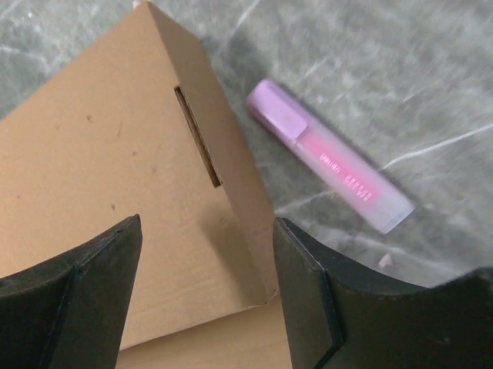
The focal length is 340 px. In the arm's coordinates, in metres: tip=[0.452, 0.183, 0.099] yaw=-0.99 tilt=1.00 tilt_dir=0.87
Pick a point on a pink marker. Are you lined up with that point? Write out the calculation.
Pink marker: at (364, 188)
Going straight down, the gripper lands at: (224, 222)
Offset right in the picture ≈ 0.063 m
Offset up in the picture ≈ 0.018 m
Picture right, in the arm's axes = (cos(yaw), sin(yaw)) = (cos(-0.99), sin(-0.99)) = (0.549, -0.836)
Picture up, in the arm's axes = (-sin(yaw), cos(yaw)) = (0.836, 0.549)
Move = offset right · picture right + offset up · picture up = 0.063 · (0.549, -0.836) + 0.018 · (0.836, 0.549) = (0.050, -0.043) m
New position = tip + move = (0.452, 0.183) + (0.050, -0.043) = (0.502, 0.140) m
Length of the move = √(0.050² + (-0.043)²) = 0.066 m
Lined up (within 0.02 m)? 0.066 ≥ 0.02, so no
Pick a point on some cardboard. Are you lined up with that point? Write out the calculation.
Cardboard: at (95, 157)
Going straight down, the gripper lands at: (224, 222)
Offset right in the picture ≈ -0.087 m
Offset up in the picture ≈ 0.039 m
Picture right, in the arm's axes = (cos(yaw), sin(yaw)) = (cos(-0.99), sin(-0.99)) = (0.549, -0.836)
Picture up, in the arm's axes = (-sin(yaw), cos(yaw)) = (0.836, 0.549)
Move = offset right · picture right + offset up · picture up = -0.087 · (0.549, -0.836) + 0.039 · (0.836, 0.549) = (-0.015, 0.094) m
New position = tip + move = (0.452, 0.183) + (-0.015, 0.094) = (0.437, 0.277) m
Length of the move = √((-0.015)² + 0.094²) = 0.095 m
Lined up (within 0.02 m)? 0.095 ≥ 0.02, so no
